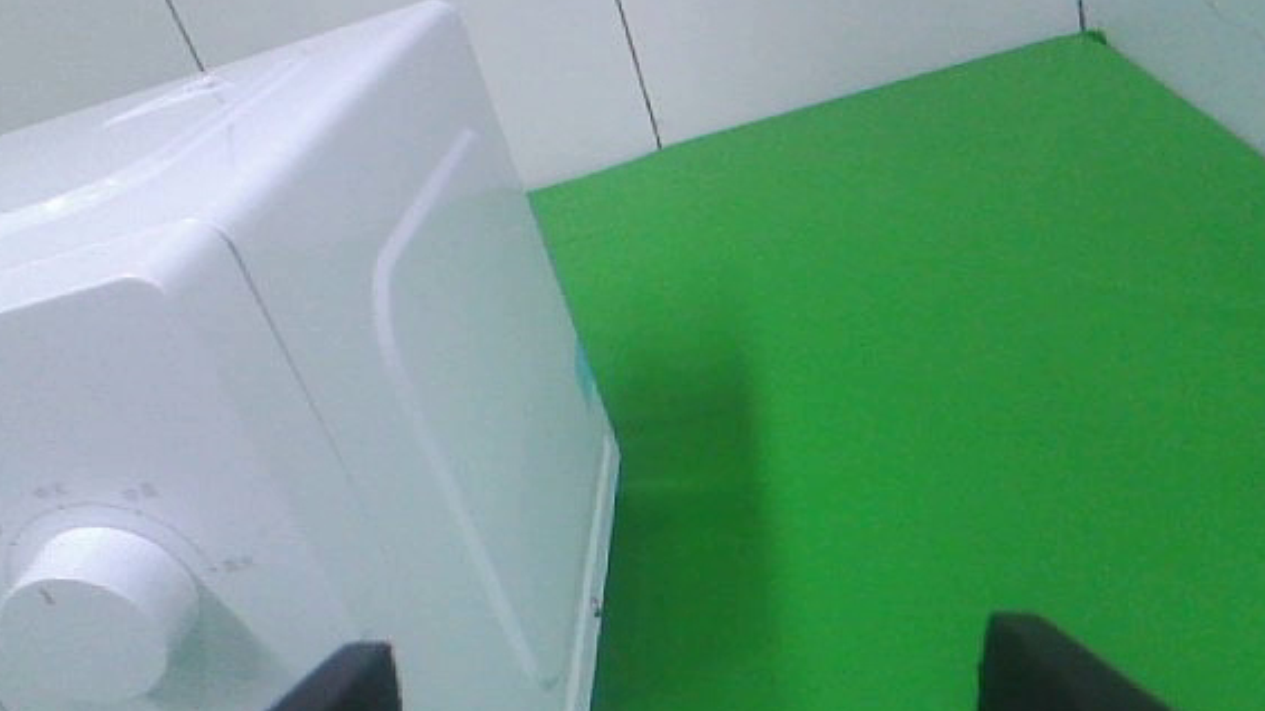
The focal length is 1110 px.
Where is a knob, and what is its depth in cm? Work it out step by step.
Location: (94, 618)
Edge pixels: (49, 690), (145, 539)
Size in pixels = √((145 - 49)² + (690 - 539)²) = 179 px
Actual size ≈ 4.0 cm
Depth = focal length × actual size / size in pixels = 1110 × 4.0 / 179 = 24.8 cm
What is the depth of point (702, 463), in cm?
54.5
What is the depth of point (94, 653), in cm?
24.0
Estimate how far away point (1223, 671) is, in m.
0.372
